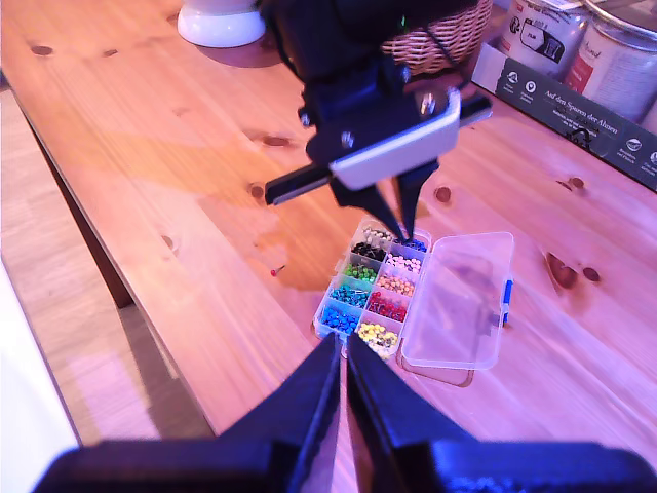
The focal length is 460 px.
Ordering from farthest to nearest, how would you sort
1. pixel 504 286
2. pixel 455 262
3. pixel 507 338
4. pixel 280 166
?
1. pixel 280 166
2. pixel 455 262
3. pixel 507 338
4. pixel 504 286

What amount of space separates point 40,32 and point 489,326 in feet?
2.26

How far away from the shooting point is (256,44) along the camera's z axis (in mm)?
648

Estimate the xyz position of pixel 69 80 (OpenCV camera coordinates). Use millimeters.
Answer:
(-317, -201, 556)

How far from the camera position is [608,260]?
42.0cm

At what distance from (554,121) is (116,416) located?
3.533 ft

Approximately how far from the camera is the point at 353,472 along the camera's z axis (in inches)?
11.26

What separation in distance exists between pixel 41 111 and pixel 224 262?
12.15 inches

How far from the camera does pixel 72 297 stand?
4.194 feet

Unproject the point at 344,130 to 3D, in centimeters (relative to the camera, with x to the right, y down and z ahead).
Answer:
(0.5, -6.4, 25.2)

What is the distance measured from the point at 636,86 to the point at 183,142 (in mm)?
474

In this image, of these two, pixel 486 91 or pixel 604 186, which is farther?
pixel 486 91

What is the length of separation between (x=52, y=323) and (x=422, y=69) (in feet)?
3.75

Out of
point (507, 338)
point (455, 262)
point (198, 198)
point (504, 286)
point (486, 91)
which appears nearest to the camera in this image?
point (504, 286)

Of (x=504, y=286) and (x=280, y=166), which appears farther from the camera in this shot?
(x=280, y=166)

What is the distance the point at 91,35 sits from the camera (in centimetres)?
63.4

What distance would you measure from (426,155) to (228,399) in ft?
0.66

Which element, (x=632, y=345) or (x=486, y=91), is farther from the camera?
(x=486, y=91)

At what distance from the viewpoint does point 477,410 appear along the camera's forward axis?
1.045 feet

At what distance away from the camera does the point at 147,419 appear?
1084mm

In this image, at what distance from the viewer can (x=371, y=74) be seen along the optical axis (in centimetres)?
28.3

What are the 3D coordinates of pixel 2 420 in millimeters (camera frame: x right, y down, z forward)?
(-204, 105, 284)

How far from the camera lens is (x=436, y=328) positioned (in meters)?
0.36
